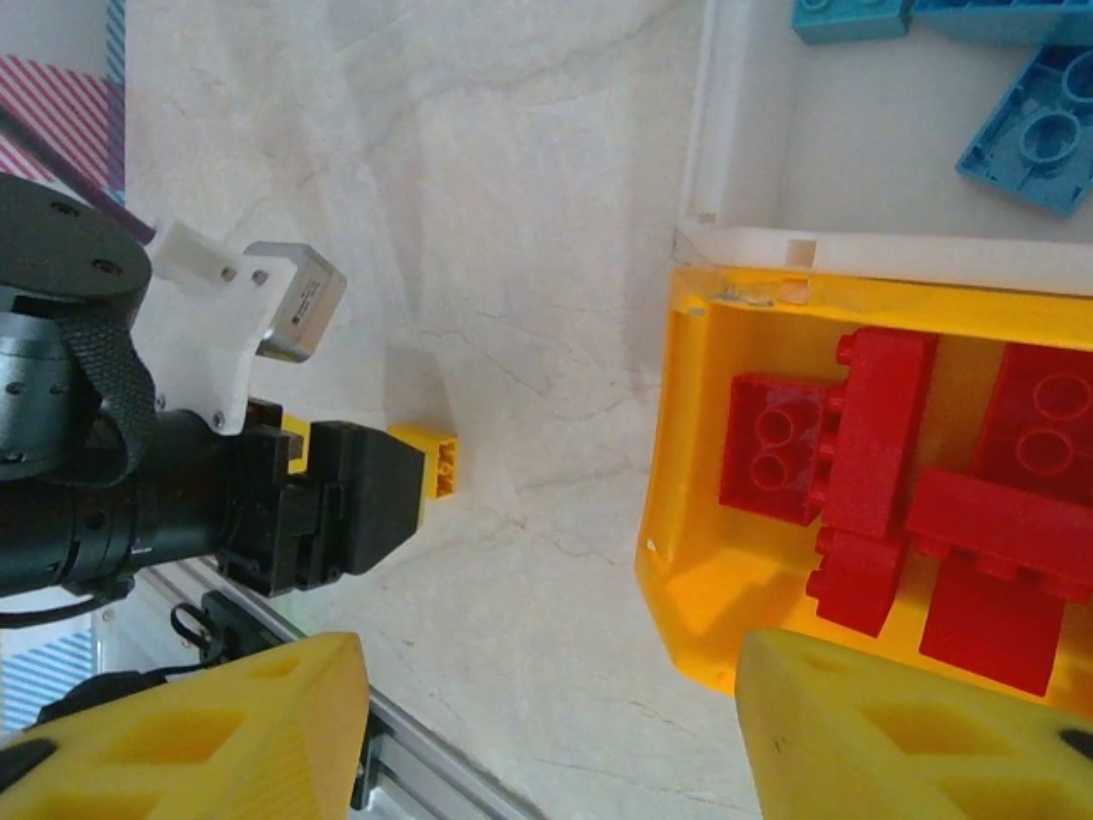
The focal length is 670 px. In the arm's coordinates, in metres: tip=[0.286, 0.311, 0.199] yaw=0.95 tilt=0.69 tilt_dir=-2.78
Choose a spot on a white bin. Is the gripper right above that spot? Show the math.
White bin: pixel (738, 135)
Spot straight below the gripper: (813, 479)
Error right in the picture ≈ -0.022 m
Error up in the picture ≈ 0.110 m
Picture right, in the arm's axes = (cos(yaw), sin(yaw)) = (cos(0.95), sin(0.95)) = (0.582, 0.813)
Picture up, in the arm's axes = (-sin(yaw), cos(yaw)) = (-0.813, 0.582)
Move = error right · picture right + error up · picture up = -0.022 · (0.582, 0.813) + 0.110 · (-0.813, 0.582) = (-0.102, 0.046) m
Target = tip + move = (0.286, 0.311) + (-0.102, 0.046) = (0.184, 0.357) m
Distance to move = √((-0.102)² + 0.046²) = 0.112 m
Lined up (within 0.02 m)? 0.112 ≥ 0.02, so no
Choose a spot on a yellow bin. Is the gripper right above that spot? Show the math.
Yellow bin: pixel (683, 590)
Spot straight below the gripper: (813, 479)
Error right in the picture ≈ -0.035 m
Error up in the picture ≈ -0.037 m
Picture right, in the arm's axes = (cos(yaw), sin(yaw)) = (cos(0.95), sin(0.95)) = (0.582, 0.813)
Picture up, in the arm's axes = (-sin(yaw), cos(yaw)) = (-0.813, 0.582)
Move = error right · picture right + error up · picture up = -0.035 · (0.582, 0.813) + (-0.037) · (-0.813, 0.582) = (0.010, -0.050) m
Target = tip + move = (0.286, 0.311) + (0.010, -0.050) = (0.296, 0.261) m
Distance to move = √(0.010² + (-0.050)²) = 0.051 m
Lined up (within 0.02 m)? 0.051 ≥ 0.02, so no
